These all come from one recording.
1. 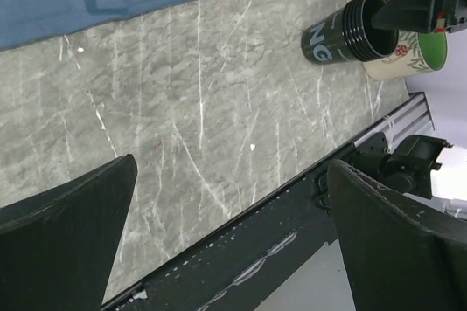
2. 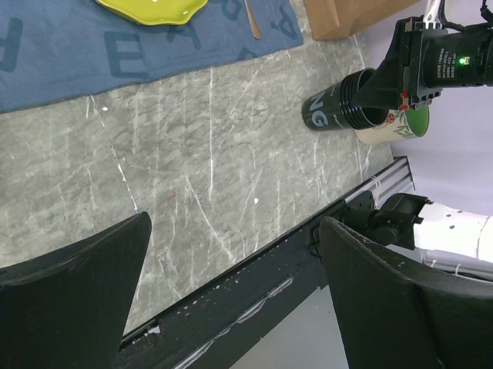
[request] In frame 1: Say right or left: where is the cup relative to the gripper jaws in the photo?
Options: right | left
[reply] right
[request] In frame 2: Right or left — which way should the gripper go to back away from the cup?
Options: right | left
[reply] left
